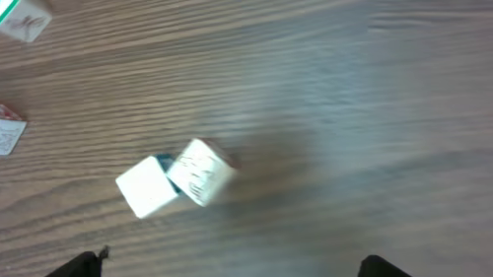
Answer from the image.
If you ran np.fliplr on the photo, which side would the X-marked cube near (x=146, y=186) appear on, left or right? right
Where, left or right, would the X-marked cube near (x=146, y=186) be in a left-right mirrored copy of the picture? right
